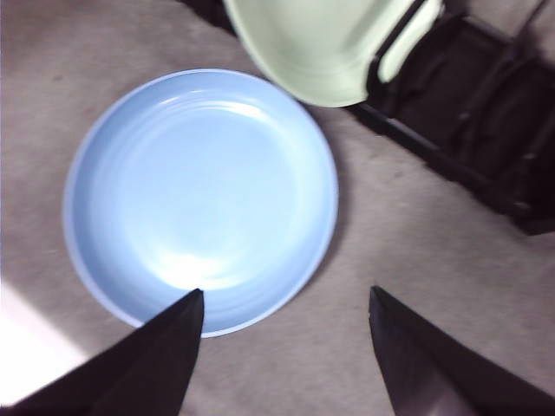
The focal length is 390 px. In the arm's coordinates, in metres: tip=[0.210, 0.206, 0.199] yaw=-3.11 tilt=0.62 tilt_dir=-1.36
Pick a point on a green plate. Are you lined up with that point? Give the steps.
Green plate: at (321, 44)
Where the gripper would land if lowered straight down: (313, 302)
Error right in the picture: about 0.010 m
Error up in the picture: about 0.181 m
Picture right, in the arm's axes = (cos(yaw), sin(yaw)) = (cos(-3.11), sin(-3.11)) = (-1.000, -0.032)
Picture up, in the arm's axes = (-sin(yaw), cos(yaw)) = (0.032, -1.000)
Move = error right * picture right + error up * picture up = 0.010 * (-1.000, -0.032) + 0.181 * (0.032, -1.000) = (-0.004, -0.181) m
Goal = tip + move = (0.210, 0.206) + (-0.004, -0.181) = (0.206, 0.025) m
Length of the move = sqrt((-0.004)^2 + (-0.181)^2) = 0.181 m
Lined up (within 0.02 m)? 0.181 >= 0.02, so no
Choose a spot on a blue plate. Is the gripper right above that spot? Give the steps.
Blue plate: at (200, 199)
Where the gripper would land if lowered straight down: (313, 302)
Error right in the picture: about -0.089 m
Error up in the picture: about 0.079 m
Picture right, in the arm's axes = (cos(yaw), sin(yaw)) = (cos(-3.11), sin(-3.11)) = (-1.000, -0.032)
Picture up, in the arm's axes = (-sin(yaw), cos(yaw)) = (0.032, -1.000)
Move = error right * picture right + error up * picture up = -0.089 * (-1.000, -0.032) + 0.079 * (0.032, -1.000) = (0.092, -0.076) m
Goal = tip + move = (0.210, 0.206) + (0.092, -0.076) = (0.302, 0.130) m
Length of the move = sqrt(0.092^2 + (-0.076)^2) = 0.119 m
Lined up (within 0.02 m)? 0.119 >= 0.02, so no
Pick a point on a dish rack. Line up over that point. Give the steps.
Dish rack: at (486, 130)
Where the gripper would land if lowered straight down: (313, 302)
Error right in the picture: about 0.128 m
Error up in the picture: about 0.125 m
Picture right, in the arm's axes = (cos(yaw), sin(yaw)) = (cos(-3.11), sin(-3.11)) = (-1.000, -0.032)
Picture up, in the arm's axes = (-sin(yaw), cos(yaw)) = (0.032, -1.000)
Move = error right * picture right + error up * picture up = 0.128 * (-1.000, -0.032) + 0.125 * (0.032, -1.000) = (-0.124, -0.129) m
Goal = tip + move = (0.210, 0.206) + (-0.124, -0.129) = (0.086, 0.077) m
Length of the move = sqrt((-0.124)^2 + (-0.129)^2) = 0.179 m
Lined up already (within 0.02 m)? 0.179 >= 0.02, so no
